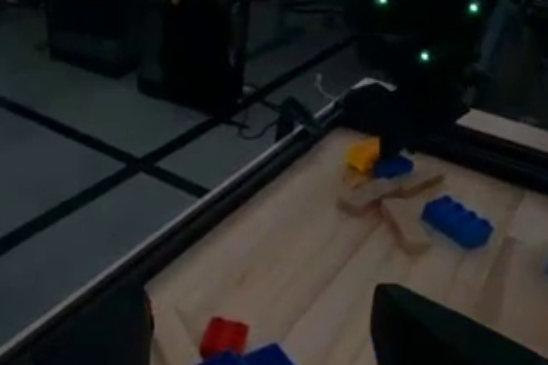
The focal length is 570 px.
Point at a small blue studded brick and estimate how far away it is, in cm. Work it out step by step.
Position in the image: (447, 216)
Edges: (427, 203), (486, 241)
Size in pixels = √((486 - 427)² + (241 - 203)²) = 70 px
Actual size ≈ 7.0 cm
Distance = focal length · actual size / size in pixels = 570 · 7.0 / 70 = 57.0 cm
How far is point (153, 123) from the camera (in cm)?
255.1
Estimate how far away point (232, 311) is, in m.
0.490
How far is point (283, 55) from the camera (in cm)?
321.4
